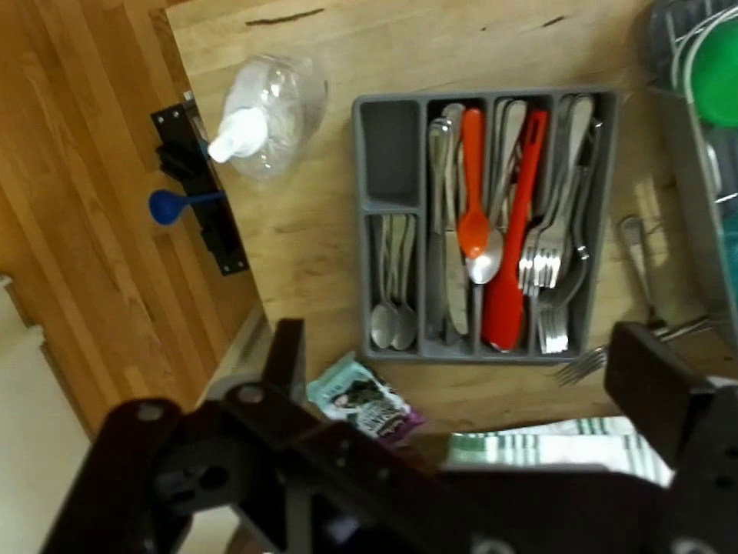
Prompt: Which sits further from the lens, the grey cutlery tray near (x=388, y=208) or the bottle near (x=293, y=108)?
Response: the grey cutlery tray

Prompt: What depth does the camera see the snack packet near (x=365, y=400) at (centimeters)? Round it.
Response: ~71 centimeters

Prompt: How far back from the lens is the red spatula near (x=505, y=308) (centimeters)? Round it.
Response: ~64 centimeters

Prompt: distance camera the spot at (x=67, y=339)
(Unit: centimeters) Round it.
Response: ~185 centimeters

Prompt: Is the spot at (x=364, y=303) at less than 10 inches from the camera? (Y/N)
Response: N

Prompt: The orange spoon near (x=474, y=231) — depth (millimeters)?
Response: ~610 millimeters

